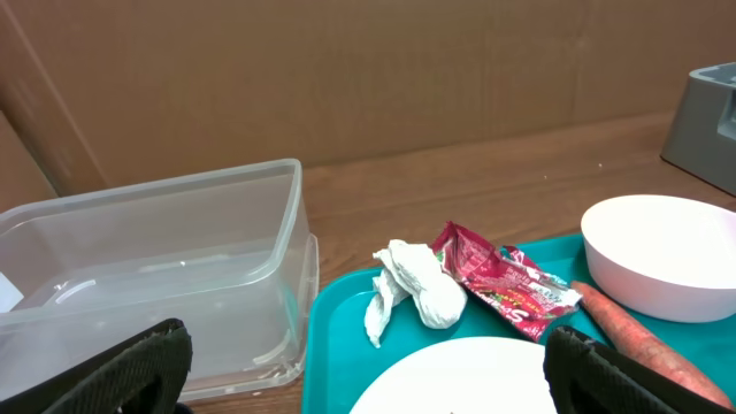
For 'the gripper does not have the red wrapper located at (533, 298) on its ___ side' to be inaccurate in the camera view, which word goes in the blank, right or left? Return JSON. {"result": "right"}
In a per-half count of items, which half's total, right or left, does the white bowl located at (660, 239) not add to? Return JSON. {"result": "left"}
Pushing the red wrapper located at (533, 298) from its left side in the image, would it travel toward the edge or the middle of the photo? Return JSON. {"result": "the edge"}
